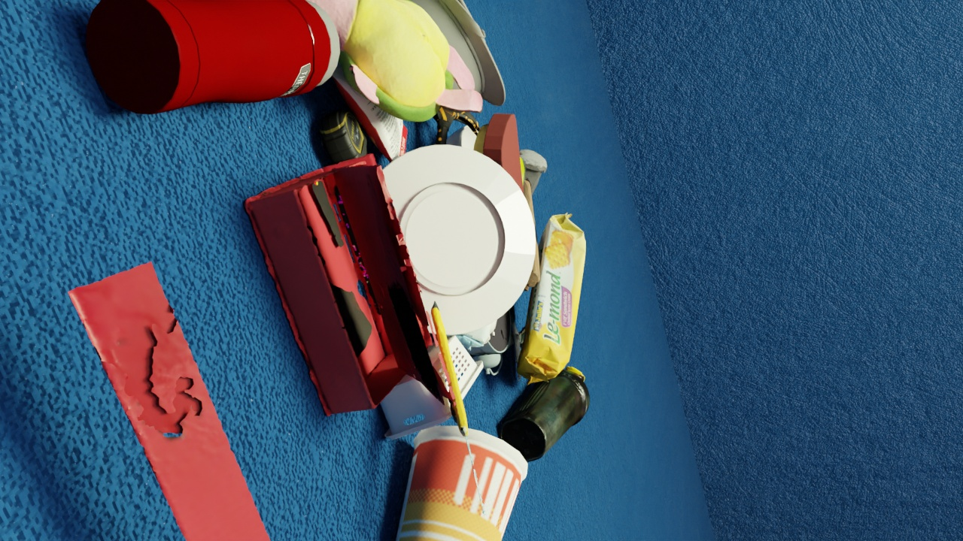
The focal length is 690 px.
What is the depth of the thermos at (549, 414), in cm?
106.4
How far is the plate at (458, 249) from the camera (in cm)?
75.0
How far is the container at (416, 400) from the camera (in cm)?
73.4
